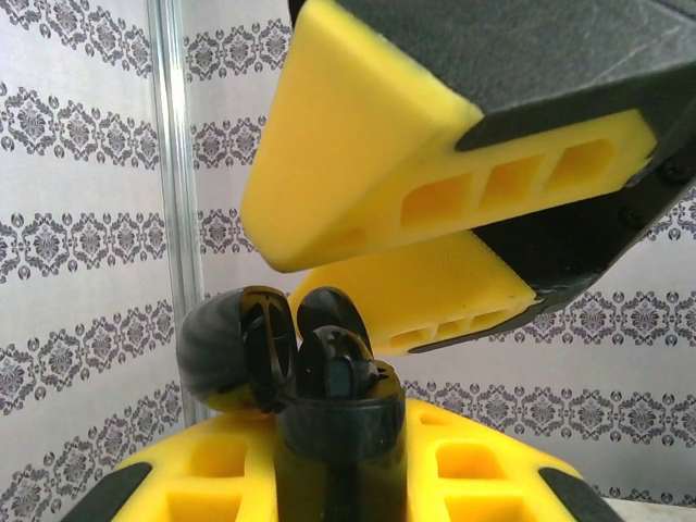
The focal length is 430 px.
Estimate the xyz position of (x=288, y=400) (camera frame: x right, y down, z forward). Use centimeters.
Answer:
(-0.7, 1.9, 6.0)

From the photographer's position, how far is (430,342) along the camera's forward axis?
121 mm

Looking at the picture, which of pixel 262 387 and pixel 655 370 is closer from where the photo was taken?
pixel 262 387

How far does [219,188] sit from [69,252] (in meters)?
0.24

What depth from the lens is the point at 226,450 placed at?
69mm

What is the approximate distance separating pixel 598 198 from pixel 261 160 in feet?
0.27

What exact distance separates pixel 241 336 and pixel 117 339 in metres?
0.59

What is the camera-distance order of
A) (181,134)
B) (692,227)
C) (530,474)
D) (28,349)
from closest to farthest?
(530,474) → (28,349) → (692,227) → (181,134)

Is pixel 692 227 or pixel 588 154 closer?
pixel 588 154

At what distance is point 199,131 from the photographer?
2.197 ft

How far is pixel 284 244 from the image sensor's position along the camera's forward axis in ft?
0.22

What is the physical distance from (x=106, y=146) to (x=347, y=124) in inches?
23.92

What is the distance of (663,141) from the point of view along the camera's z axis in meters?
0.06

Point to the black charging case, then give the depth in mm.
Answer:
(338, 436), 57 mm

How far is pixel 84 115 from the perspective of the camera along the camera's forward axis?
0.53 meters

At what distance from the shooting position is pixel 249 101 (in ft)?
2.11

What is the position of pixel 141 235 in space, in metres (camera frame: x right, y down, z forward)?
(-0.290, -0.043, 0.623)

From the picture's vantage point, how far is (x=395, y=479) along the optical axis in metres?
0.06
